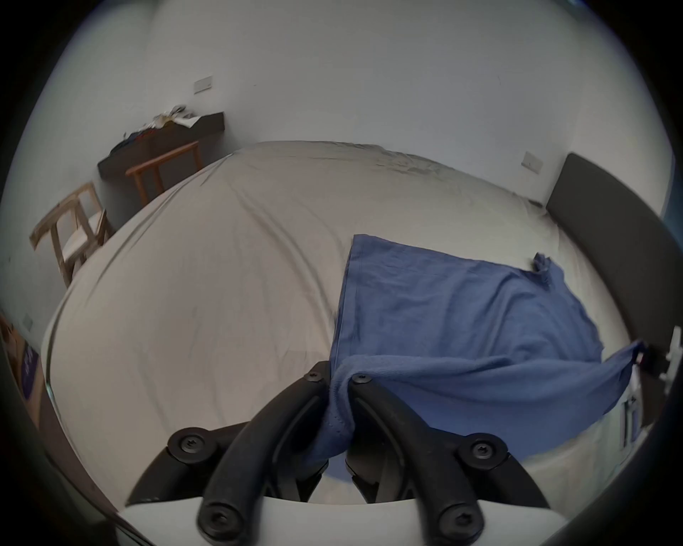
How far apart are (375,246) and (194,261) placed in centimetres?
33.3

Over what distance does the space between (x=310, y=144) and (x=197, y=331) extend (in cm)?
107.2

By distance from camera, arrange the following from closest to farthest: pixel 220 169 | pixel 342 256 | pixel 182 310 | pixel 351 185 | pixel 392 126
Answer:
pixel 182 310
pixel 342 256
pixel 351 185
pixel 220 169
pixel 392 126

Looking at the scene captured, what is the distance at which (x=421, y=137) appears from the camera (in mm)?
894

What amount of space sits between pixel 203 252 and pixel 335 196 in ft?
1.12

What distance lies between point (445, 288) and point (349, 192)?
362 millimetres

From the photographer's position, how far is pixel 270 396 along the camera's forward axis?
180 millimetres

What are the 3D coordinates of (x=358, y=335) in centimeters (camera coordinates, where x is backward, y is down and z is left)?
(-23.9, 7.5, -2.1)

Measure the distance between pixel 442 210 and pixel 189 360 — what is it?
2.110 feet

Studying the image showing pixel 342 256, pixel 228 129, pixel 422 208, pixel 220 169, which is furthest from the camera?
pixel 228 129

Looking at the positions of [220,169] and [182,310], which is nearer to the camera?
[182,310]

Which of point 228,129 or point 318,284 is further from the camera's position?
point 228,129

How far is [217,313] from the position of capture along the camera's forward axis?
9.51 inches

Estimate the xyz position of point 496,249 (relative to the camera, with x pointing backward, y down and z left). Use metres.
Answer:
(-0.412, -0.061, -0.388)

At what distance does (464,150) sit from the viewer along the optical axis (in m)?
0.87

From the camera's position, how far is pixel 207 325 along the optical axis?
22.7 centimetres

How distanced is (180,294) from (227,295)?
0.290 feet

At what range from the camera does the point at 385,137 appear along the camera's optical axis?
0.94 meters

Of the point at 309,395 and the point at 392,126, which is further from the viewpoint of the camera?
the point at 392,126

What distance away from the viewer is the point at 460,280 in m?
0.32

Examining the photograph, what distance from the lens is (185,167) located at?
82.9cm

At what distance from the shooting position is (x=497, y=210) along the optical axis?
0.61 metres

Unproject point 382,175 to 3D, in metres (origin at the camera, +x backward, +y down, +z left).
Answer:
(-0.660, -0.354, -0.147)
